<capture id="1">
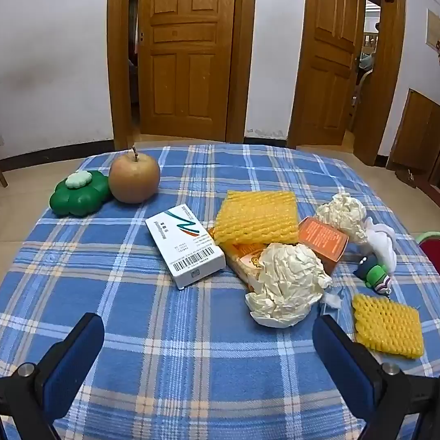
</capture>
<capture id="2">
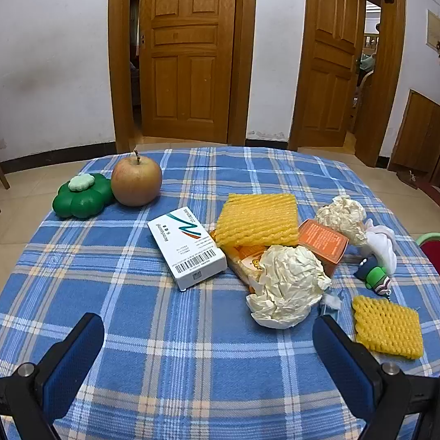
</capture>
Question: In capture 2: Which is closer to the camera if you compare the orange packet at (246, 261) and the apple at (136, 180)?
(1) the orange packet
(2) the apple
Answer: 1

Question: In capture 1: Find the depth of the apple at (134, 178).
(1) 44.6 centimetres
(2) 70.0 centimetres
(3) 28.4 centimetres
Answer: 3

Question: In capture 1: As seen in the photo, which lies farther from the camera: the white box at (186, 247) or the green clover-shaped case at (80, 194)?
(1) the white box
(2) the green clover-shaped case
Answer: 2

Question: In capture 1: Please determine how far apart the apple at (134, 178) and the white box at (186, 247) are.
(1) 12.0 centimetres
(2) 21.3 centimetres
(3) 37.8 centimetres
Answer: 1

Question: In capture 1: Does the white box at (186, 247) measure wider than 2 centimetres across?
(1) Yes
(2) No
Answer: 1

